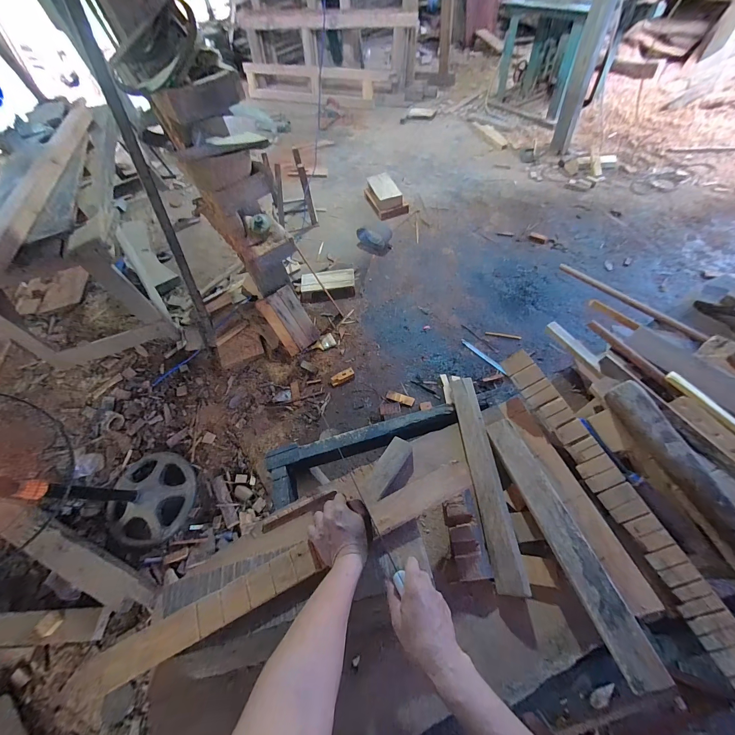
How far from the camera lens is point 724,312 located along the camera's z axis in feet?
2.59

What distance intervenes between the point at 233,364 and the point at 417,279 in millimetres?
1177

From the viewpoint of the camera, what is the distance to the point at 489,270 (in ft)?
6.32

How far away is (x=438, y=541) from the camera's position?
1.965ft

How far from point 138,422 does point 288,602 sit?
4.713 ft

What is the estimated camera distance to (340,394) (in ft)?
5.09

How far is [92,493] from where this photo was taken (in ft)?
4.46

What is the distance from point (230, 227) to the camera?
1260 mm

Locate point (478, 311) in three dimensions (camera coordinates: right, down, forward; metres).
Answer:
(0.624, -0.313, 1.766)

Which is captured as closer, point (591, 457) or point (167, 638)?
point (167, 638)

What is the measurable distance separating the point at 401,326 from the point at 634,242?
5.142 feet

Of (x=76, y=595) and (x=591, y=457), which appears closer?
(x=591, y=457)

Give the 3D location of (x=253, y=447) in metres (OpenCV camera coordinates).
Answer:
(-0.522, 0.366, 1.444)

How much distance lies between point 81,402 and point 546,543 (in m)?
2.10

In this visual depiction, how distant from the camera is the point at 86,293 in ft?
6.74

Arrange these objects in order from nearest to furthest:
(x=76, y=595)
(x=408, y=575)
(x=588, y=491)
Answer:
(x=408, y=575), (x=588, y=491), (x=76, y=595)

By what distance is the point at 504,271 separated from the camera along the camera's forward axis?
1.92 metres

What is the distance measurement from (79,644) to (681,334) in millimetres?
2045

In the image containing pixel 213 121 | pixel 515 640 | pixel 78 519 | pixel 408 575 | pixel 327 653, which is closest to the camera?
pixel 327 653

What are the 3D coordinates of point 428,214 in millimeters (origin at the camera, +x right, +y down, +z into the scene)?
(459, -1150, 2358)

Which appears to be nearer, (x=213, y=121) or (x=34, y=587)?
(x=213, y=121)

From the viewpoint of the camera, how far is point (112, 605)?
3.666 feet

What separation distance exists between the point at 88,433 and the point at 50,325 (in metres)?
0.91
